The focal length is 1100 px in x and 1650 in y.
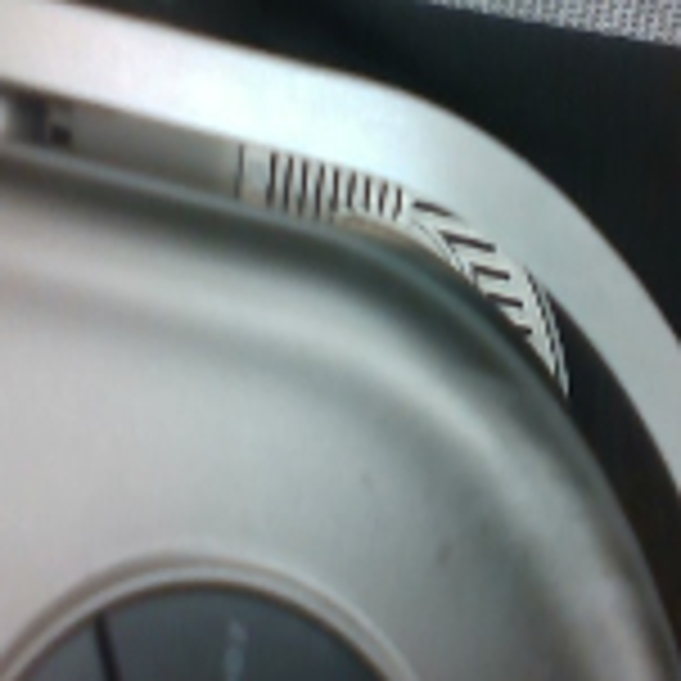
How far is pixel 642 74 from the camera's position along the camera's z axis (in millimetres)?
406

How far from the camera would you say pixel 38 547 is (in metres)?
0.114

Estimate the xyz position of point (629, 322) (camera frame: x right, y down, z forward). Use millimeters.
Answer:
(32, -1, 120)

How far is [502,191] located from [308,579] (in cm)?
3.6

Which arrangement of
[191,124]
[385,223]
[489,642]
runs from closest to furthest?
[489,642] < [191,124] < [385,223]

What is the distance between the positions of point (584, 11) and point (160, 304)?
0.326 meters

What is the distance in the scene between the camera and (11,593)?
115mm

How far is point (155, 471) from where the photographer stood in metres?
0.112

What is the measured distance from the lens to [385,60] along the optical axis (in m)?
0.412

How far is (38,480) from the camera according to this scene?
11.4 centimetres

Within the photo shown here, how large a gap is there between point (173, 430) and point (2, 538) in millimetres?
19

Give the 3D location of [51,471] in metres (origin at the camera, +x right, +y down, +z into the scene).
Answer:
(-0.029, 0.009, 0.113)

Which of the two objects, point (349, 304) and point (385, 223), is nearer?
point (349, 304)

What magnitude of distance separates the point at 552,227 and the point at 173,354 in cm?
4.2

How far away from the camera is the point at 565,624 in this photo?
108 mm

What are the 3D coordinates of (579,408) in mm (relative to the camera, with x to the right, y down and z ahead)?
(90, 17, 411)

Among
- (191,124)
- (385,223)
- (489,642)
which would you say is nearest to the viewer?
(489,642)

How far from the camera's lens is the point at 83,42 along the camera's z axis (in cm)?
12.7

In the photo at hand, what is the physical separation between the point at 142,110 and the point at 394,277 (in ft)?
0.113

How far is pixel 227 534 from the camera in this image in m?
0.111

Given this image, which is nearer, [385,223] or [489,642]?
[489,642]

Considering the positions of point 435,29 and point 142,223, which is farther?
point 435,29

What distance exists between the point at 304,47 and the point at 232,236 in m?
0.308
